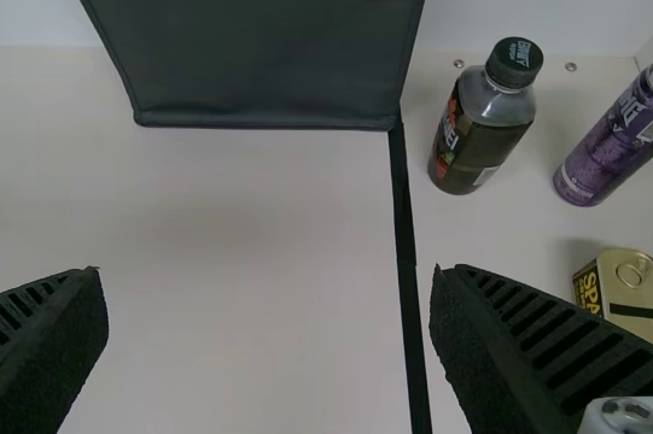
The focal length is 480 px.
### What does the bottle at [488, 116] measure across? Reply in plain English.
The span of the bottle at [488, 116] from edge to edge is 7.2 cm.

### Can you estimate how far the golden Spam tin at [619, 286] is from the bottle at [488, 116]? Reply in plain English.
The bottle at [488, 116] and the golden Spam tin at [619, 286] are 19.3 cm apart.

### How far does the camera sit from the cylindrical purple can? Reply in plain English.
From where the picture was taken, the cylindrical purple can is about 38.3 cm away.

